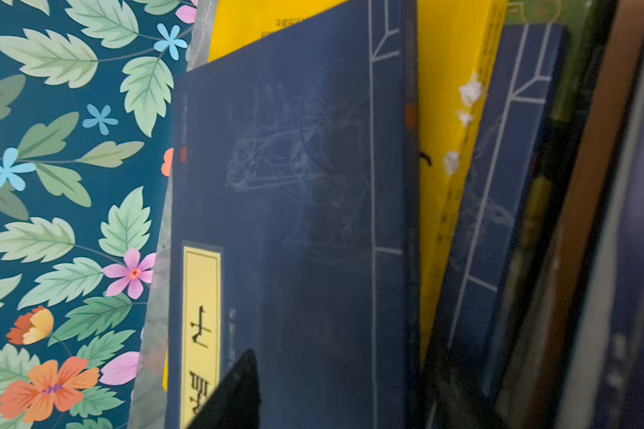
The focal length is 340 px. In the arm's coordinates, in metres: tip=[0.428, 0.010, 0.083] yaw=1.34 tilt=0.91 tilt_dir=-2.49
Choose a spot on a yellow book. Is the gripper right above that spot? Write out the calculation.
Yellow book: at (454, 38)
Where the gripper would land: (342, 365)
Error right in the picture ~ 0.028 m
Error up in the picture ~ 0.085 m
Picture right, in the arm's axes = (cos(yaw), sin(yaw)) = (cos(1.34), sin(1.34)) = (0.229, 0.973)
Picture up, in the arm's axes = (-sin(yaw), cos(yaw)) = (-0.973, 0.229)
Move = error right * picture right + error up * picture up = 0.028 * (0.229, 0.973) + 0.085 * (-0.973, 0.229) = (-0.076, 0.047) m
Target = tip + move = (0.428, 0.010) + (-0.076, 0.047) = (0.352, 0.057) m
Length of the move = sqrt((-0.076)**2 + 0.047**2) = 0.089 m
Lined up (within 0.02 m)? 0.089 >= 0.02, so no
